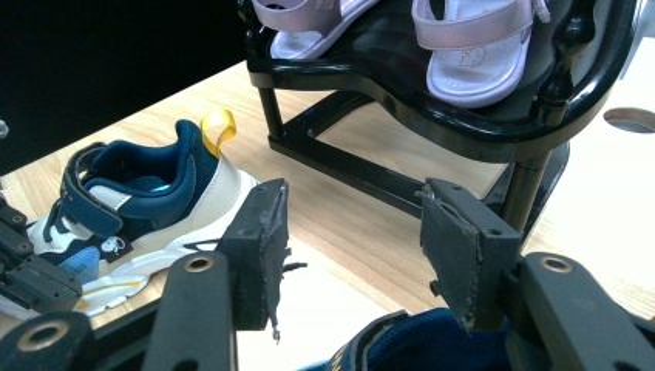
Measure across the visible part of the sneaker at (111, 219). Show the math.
Physical size ≈ 13.7 cm
Edges: (46, 259), (220, 154)
Size in pixels = √((220 − 46)² + (259 − 154)²) = 203 px
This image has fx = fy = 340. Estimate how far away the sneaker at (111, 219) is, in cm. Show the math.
Depth = focal length × physical size ÷ size in pixels = 340 × 13.7 ÷ 203 = 22.9 cm
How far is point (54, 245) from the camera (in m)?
0.229
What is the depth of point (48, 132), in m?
0.682
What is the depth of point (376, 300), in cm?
22.6
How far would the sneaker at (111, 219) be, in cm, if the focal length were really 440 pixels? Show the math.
Depth = focal length × physical size ÷ size in pixels = 440 × 13.7 ÷ 203 = 29.7 cm
